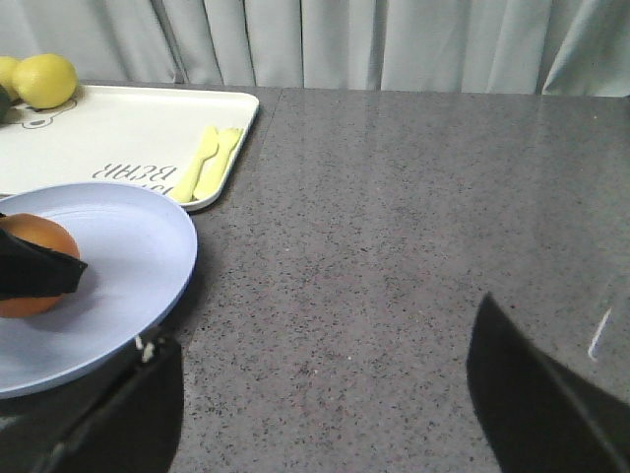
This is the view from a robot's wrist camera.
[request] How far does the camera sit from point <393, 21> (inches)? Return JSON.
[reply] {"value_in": 25.6}
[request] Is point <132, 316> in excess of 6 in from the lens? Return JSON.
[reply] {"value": true}
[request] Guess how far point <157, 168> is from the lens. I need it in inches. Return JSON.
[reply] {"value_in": 20.9}
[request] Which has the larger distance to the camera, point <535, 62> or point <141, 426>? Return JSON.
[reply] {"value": "point <535, 62>"}
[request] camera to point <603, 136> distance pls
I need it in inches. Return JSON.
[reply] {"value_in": 23.3}
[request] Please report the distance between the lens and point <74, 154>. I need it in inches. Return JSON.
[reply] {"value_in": 21.8}
